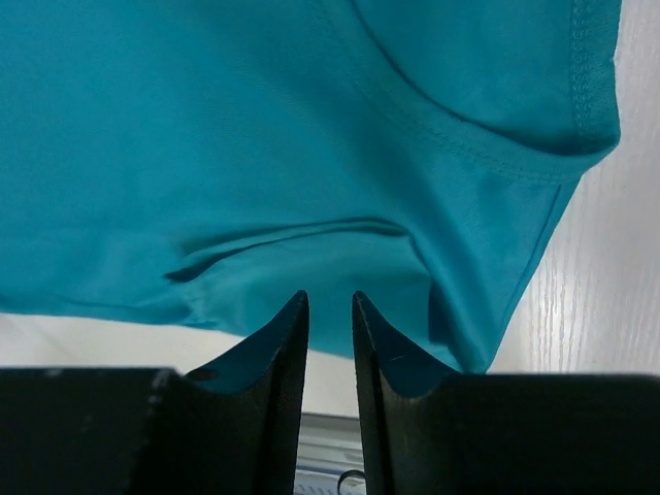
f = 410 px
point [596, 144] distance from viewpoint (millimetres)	138
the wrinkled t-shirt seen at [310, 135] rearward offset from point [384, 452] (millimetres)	102
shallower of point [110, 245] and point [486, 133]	point [486, 133]
